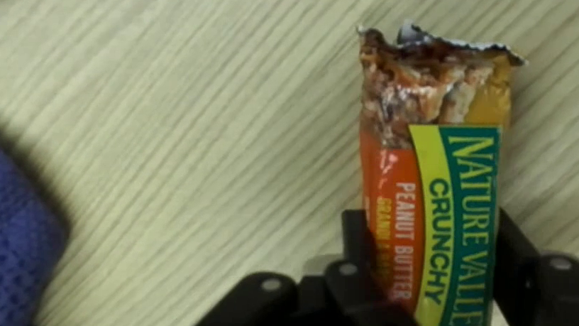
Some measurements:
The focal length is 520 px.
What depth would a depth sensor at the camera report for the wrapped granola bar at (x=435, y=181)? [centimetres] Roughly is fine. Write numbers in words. fourteen centimetres
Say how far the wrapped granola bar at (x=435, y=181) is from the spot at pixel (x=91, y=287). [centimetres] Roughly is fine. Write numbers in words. thirteen centimetres
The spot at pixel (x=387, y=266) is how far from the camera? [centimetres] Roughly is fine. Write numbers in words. fourteen centimetres
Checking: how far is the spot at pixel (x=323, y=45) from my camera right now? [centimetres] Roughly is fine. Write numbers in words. seventeen centimetres
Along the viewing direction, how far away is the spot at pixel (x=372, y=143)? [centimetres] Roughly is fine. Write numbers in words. fourteen centimetres
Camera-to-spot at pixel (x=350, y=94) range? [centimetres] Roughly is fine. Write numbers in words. seventeen centimetres
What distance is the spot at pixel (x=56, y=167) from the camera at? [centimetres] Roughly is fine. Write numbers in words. nineteen centimetres
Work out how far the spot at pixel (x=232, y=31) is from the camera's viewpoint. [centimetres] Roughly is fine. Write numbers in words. seventeen centimetres
